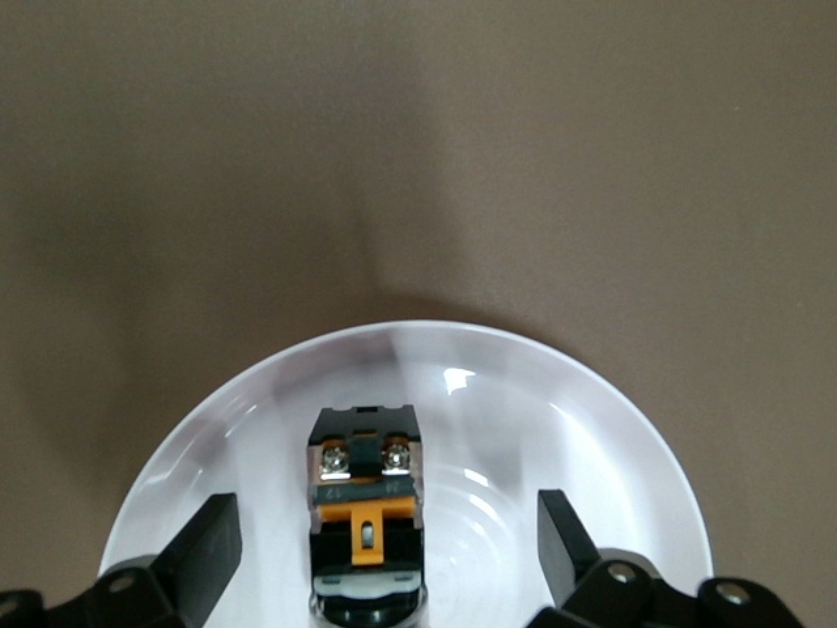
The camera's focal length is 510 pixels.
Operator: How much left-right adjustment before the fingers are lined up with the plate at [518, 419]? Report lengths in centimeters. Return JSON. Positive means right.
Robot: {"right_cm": 4.1}
